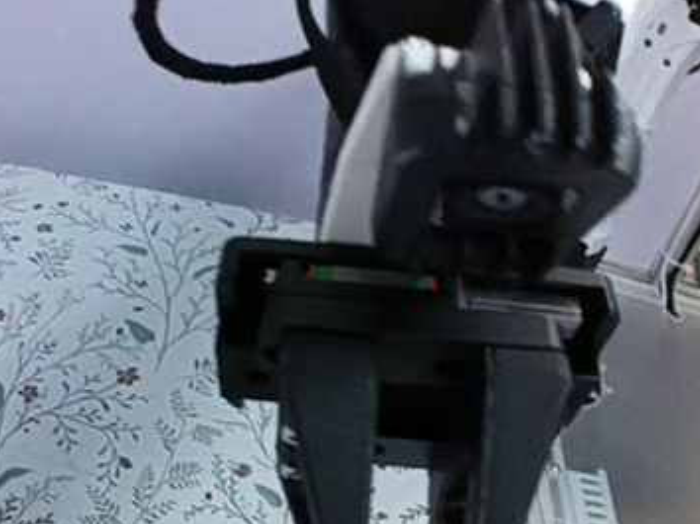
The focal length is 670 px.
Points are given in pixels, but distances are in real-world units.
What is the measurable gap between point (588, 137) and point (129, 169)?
71.9 cm

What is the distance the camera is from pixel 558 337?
151 mm

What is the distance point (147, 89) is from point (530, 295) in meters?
0.613

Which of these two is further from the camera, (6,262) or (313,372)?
(6,262)

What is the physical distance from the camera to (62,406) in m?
0.438

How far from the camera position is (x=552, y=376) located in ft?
0.472

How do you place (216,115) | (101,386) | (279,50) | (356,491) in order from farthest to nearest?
(216,115), (279,50), (101,386), (356,491)

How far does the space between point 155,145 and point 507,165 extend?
686 millimetres

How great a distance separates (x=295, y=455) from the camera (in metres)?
0.141

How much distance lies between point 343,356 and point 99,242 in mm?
510

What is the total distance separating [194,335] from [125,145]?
299mm

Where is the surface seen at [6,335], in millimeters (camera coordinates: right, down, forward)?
(-267, 54, 478)

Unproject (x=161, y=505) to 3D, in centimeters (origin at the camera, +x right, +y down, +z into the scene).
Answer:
(-11.9, 15.4, 39.8)

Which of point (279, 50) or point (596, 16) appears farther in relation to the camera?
point (279, 50)

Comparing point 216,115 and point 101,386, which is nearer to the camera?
point 101,386

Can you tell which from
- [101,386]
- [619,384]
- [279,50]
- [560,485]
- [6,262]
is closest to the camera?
[101,386]

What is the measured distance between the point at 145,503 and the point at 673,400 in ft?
1.659

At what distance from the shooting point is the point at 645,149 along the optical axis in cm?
70.1

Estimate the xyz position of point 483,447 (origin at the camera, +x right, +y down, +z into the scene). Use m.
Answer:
(0.029, 0.039, 0.137)

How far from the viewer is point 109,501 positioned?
0.390 meters

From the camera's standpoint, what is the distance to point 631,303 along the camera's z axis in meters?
0.737

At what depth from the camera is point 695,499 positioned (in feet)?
1.683

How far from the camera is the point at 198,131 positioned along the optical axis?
71.0 centimetres
